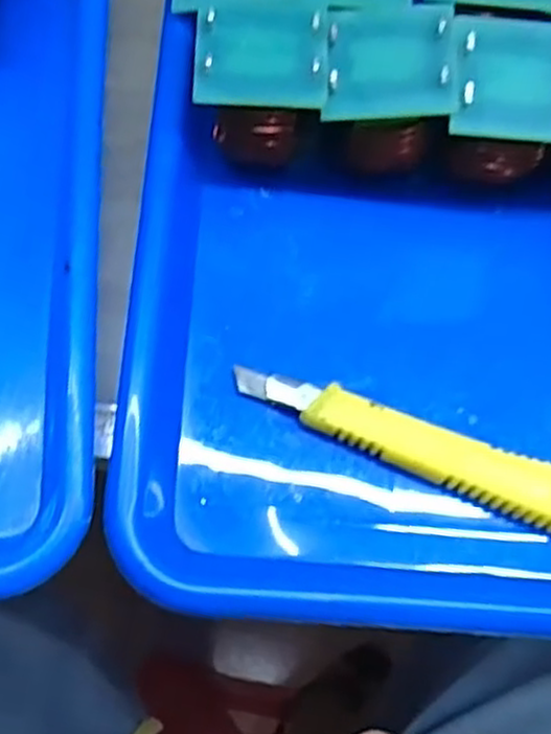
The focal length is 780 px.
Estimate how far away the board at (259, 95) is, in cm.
29.6
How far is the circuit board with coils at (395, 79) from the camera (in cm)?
29.5
